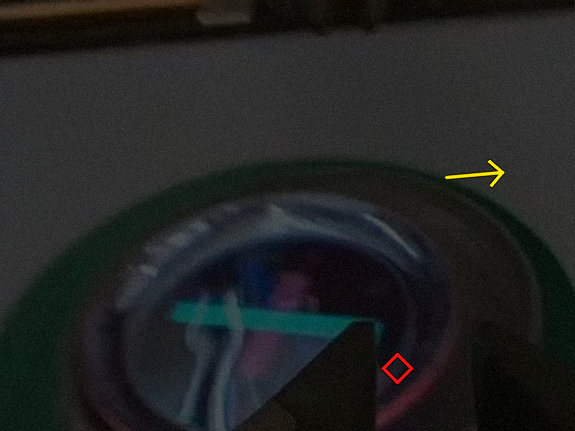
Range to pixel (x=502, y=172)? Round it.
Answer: About 0.41 m.
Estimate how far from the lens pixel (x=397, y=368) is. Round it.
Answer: About 0.24 m.
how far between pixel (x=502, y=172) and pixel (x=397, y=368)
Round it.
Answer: About 0.21 m.
